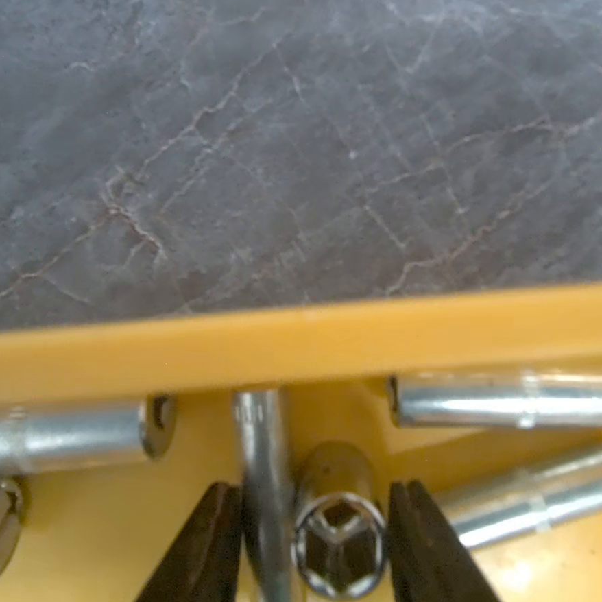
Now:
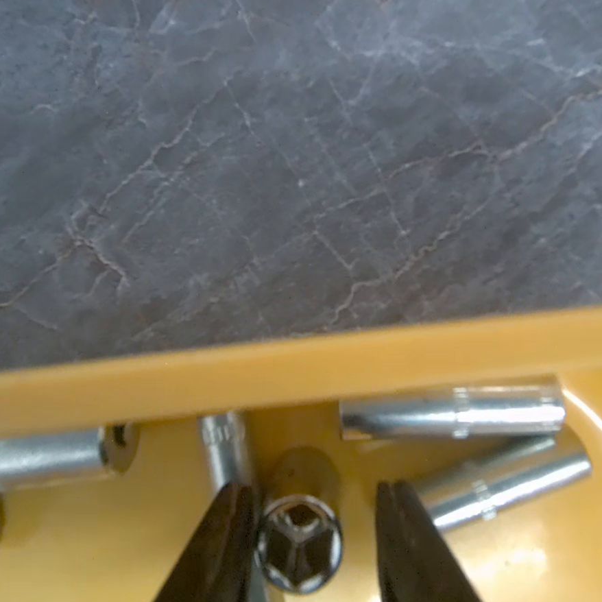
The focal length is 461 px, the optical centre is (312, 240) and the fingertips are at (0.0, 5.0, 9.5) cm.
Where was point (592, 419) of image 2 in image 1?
out of view
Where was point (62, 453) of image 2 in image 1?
[99, 433]
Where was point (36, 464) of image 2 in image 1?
[70, 444]
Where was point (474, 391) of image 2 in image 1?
[545, 379]
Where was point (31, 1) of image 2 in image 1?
out of view
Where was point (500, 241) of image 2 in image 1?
[564, 223]
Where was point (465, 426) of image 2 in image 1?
[532, 415]
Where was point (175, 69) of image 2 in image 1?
[221, 29]
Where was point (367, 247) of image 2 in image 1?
[422, 225]
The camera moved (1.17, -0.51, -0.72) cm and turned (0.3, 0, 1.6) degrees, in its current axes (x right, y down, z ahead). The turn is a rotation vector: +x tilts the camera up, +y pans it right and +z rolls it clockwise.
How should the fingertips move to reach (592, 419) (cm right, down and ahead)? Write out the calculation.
Match in image 1: out of view, so can't triangulate
Depth ≈ 10.7 cm
Right of the camera ≈ 6.5 cm
Down from the camera ≈ 3.9 cm
From the fingertips = (right, down, depth) - fingertips = (6.5, 3.9, 10.7) - (0.0, 5.0, 9.5) = (6.5, -1.1, 1.2) cm
Is that point where the fingertips would close? no
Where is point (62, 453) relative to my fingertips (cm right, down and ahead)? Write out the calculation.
Match in image 1: (99, 433)
Lens distortion: small
Corrected for the turn = (99, 433) rotated by (-0.3, 0, -1.6) degrees = (104, 442)
Parallax in x = 104 - 62 = 42 px
Pixels from centre = 104 - 312 = -208 px
Depth = (focal length * move right - pixels from centre * move ahead) / parallax = (461 * 1.17 - (-208) * (-0.72)) / 42 = (539.37 - 149.76) / 42 = 389.61 / 42 = 9.3 cm
Right of the camera ≈ -5.0 cm
Down from the camera ≈ 4.0 cm
From the fingertips = (right, down, depth) - fingertips = (-5.0, 4.0, 9.3) - (0.0, 5.0, 9.5) = (-5.0, -1.0, -0.2) cm
Is that point where the fingertips would close? no
